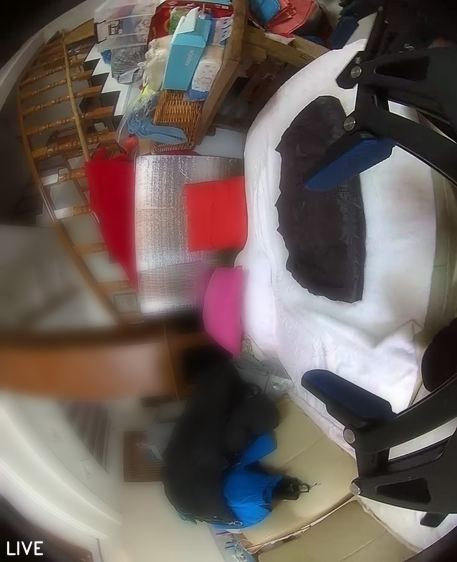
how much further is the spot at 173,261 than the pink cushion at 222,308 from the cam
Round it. ~31 centimeters
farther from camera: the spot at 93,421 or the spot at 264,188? the spot at 93,421
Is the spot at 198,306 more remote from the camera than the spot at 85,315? nope
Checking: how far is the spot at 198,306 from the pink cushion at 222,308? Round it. ~45 centimeters
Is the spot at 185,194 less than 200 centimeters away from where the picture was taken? yep
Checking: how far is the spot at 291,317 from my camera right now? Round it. ~73 centimeters
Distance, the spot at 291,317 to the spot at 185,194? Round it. ~91 centimeters
